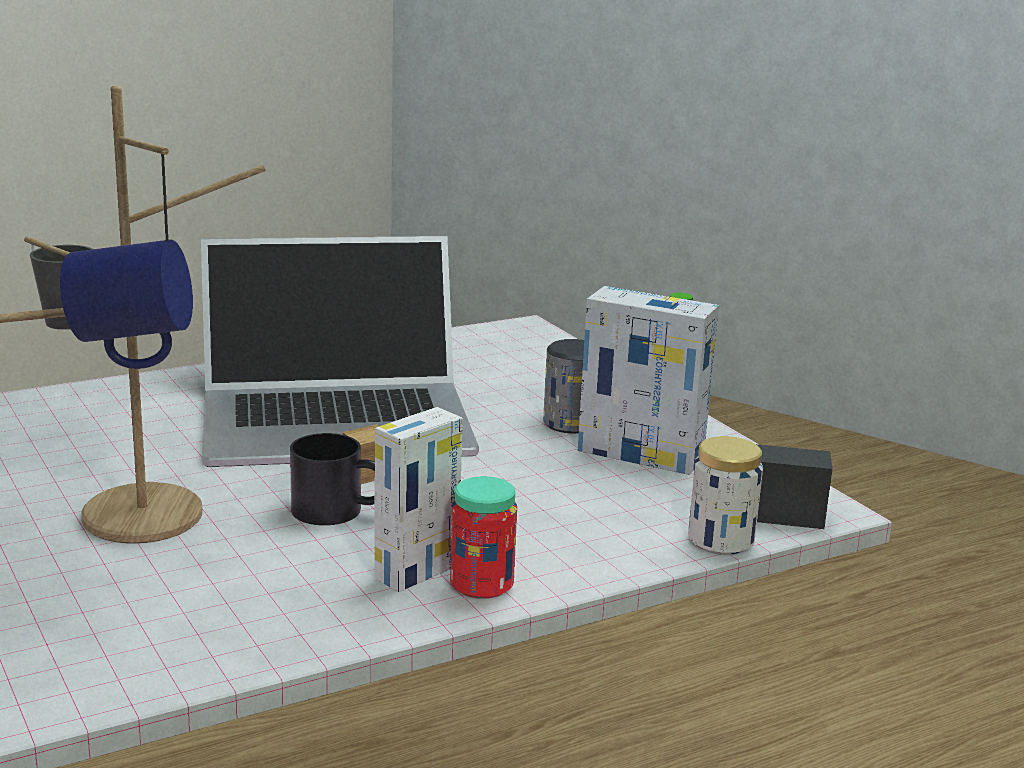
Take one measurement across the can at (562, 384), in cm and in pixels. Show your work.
Physical span ≈ 12.2 cm
Edge pixels: (560, 431), (565, 339)
Span in the image = √((565 − 560)² + (431 − 339)²) = 92 px
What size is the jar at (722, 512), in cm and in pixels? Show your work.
Physical span ≈ 13.0 cm
Edge pixels: (718, 553), (732, 437)
Span in the image = √((732 − 718)² + (553 − 437)²) = 117 px
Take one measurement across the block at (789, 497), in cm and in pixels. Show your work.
Physical span ≈ 9.0 cm
Edge pixels: (787, 524), (795, 448)
Span in the image = √((795 − 787)² + (524 − 448)²) = 76 px
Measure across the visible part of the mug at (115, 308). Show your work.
Physical span ≈ 12.4 cm
Edge pixels: (65, 315), (192, 299)
Span in the image = √((192 − 65)² + (315 − 299)²) = 128 px
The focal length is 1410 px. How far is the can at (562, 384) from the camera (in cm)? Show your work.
Distance from the camera = focal length × physical span / span in the image = 1410 × 12.2 / 92 = 187.0 cm
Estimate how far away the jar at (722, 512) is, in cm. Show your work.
Distance from the camera = focal length × physical span / span in the image = 1410 × 13.0 / 117 = 156.7 cm
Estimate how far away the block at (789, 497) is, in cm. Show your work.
Distance from the camera = focal length × physical span / span in the image = 1410 × 9.0 / 76 = 167.0 cm
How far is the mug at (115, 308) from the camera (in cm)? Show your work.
Distance from the camera = focal length × physical span / span in the image = 1410 × 12.4 / 128 = 136.6 cm
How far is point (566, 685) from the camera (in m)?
2.966
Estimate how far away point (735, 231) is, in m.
4.344
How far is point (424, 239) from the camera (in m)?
2.003
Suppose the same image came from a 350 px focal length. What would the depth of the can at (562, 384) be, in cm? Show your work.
Distance from the camera = focal length × physical span / span in the image = 350 × 12.2 / 92 = 46.4 cm
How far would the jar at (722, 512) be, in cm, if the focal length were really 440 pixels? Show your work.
Distance from the camera = focal length × physical span / span in the image = 440 × 13.0 / 117 = 48.9 cm
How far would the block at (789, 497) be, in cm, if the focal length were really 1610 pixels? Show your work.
Distance from the camera = focal length × physical span / span in the image = 1610 × 9.0 / 76 = 190.7 cm
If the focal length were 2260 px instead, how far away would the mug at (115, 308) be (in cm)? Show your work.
Distance from the camera = focal length × physical span / span in the image = 2260 × 12.4 / 128 = 218.9 cm
